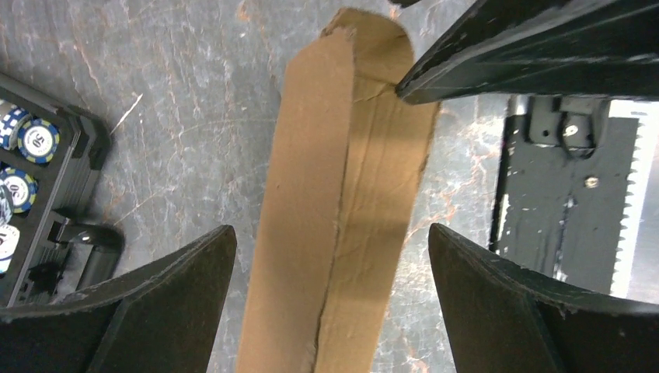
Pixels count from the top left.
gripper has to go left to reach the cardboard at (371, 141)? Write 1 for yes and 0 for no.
0
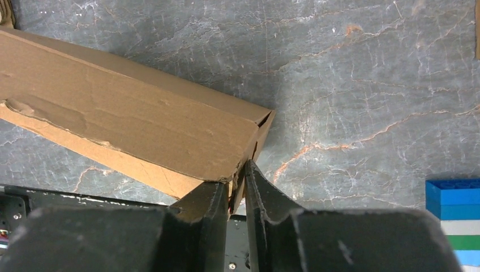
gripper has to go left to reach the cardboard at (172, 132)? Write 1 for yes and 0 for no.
1
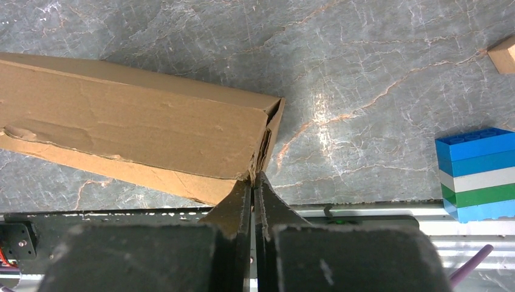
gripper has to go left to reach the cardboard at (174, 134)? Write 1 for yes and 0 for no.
1
